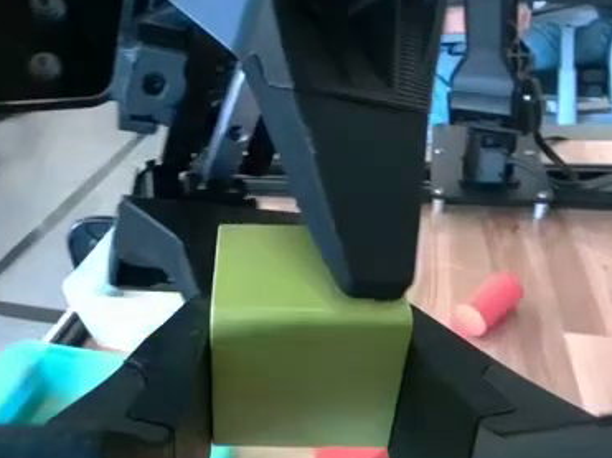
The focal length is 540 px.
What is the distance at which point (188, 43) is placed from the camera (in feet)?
0.536

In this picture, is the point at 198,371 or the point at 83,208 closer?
the point at 198,371

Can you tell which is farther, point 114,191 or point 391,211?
point 114,191

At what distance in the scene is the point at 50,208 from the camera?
8.571 ft

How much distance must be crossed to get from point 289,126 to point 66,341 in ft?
1.439

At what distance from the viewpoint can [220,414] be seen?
0.092 meters

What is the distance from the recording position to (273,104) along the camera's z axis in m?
0.099

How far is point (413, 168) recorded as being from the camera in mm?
101

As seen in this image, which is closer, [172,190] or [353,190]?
[353,190]

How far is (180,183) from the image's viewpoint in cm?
19.6

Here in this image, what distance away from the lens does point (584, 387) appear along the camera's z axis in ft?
1.370

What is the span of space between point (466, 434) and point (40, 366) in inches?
15.97

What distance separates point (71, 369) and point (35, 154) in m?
3.313

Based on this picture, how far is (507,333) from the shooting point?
469mm

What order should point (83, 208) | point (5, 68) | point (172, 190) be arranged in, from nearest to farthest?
1. point (5, 68)
2. point (172, 190)
3. point (83, 208)

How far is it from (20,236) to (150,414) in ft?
8.794

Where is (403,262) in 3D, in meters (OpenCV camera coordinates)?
(0.016, 0.006, 0.094)

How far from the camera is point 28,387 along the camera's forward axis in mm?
397

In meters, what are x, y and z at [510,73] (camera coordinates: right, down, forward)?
(0.208, -0.160, 0.573)

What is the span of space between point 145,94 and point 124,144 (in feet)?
10.934

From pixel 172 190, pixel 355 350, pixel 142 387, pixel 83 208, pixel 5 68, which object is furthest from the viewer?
pixel 83 208

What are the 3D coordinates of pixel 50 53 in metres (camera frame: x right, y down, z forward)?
(-0.073, -0.050, 0.144)

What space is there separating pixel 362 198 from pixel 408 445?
4.1 centimetres
